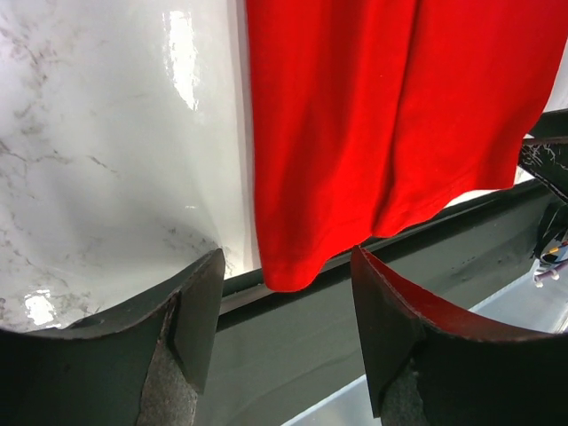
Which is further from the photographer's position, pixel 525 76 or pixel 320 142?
pixel 525 76

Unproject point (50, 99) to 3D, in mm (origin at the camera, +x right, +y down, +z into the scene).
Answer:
(-65, -31, 93)

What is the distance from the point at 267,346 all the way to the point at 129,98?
5.85 inches

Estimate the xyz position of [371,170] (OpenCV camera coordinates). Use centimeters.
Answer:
(4.0, -2.1, 16.8)

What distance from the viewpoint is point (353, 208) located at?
0.17 metres

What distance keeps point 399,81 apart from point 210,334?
0.13 metres

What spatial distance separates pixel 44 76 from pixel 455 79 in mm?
177

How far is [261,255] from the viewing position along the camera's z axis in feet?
0.52

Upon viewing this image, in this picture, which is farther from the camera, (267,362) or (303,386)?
(303,386)

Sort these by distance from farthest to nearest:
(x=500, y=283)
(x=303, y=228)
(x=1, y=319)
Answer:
(x=500, y=283), (x=303, y=228), (x=1, y=319)

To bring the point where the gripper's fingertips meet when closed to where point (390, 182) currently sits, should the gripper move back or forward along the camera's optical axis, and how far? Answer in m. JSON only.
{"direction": "forward", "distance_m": 0.032}

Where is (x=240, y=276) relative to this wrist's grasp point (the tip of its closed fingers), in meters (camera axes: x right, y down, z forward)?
(-0.022, 0.011, 0.020)

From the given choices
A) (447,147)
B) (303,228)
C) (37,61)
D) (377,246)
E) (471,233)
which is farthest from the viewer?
(471,233)

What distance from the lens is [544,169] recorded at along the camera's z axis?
0.22 metres

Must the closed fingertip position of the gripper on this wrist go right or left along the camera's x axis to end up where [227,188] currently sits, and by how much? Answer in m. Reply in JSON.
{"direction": "left", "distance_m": 0.022}

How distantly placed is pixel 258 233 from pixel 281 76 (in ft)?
0.22

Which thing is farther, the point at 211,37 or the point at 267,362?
the point at 267,362

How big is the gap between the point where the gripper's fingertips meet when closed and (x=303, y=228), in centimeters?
1.7

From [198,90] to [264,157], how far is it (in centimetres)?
3.5

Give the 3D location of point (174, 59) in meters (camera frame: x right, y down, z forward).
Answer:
(-0.035, -0.047, 0.105)

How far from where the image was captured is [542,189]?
1.086 feet

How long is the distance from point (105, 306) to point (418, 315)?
11.4 cm

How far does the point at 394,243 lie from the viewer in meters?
0.24

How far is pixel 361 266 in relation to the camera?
0.424ft

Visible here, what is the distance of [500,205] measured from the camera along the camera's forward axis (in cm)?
29.6

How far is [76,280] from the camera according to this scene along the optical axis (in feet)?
0.40

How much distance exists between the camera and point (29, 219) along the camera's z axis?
10.4cm
